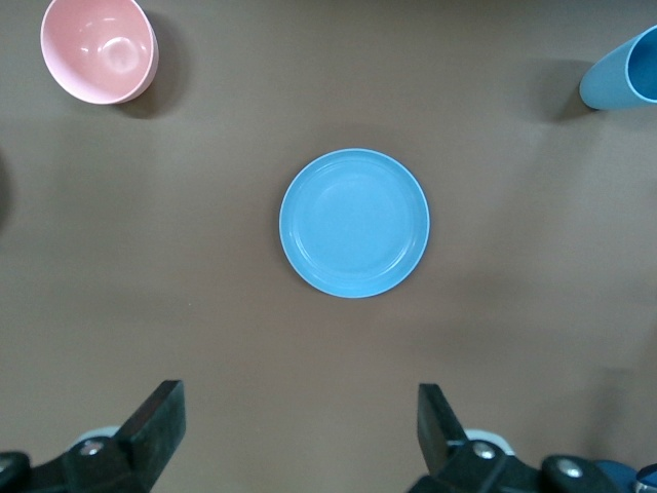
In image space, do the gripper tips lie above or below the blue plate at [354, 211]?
below

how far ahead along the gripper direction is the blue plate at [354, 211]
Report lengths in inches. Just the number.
15.2

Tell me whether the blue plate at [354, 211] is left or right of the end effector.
right

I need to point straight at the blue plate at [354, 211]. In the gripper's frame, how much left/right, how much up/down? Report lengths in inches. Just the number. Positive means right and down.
[1.8, -2.6]

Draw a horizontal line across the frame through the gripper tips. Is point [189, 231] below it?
no

